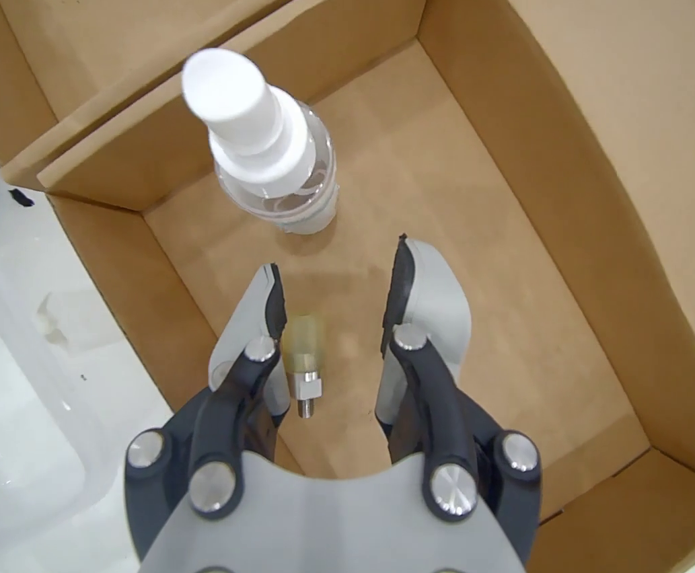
<question>Say the depth of the white cap at pixel (271, 153). Answer in a sentence.</question>
<answer>The distance between the lens and the white cap at pixel (271, 153) is 7.6 centimetres.</answer>
<question>Between pixel (342, 92) and pixel (248, 370), which is further from where the shot was taken? Answer in a sentence.</question>
<answer>Of pixel (248, 370) and pixel (342, 92), the one with the larger depth is pixel (342, 92).</answer>
<question>Does pixel (313, 32) sit beyond the 10 centimetres mark from the camera? True or false?</question>
<answer>true</answer>
<question>Given pixel (63, 497) and pixel (685, 131), return the one farther from the camera. Answer in a sentence.</question>
<answer>Between pixel (685, 131) and pixel (63, 497), the one that lies farther from the camera is pixel (63, 497).</answer>
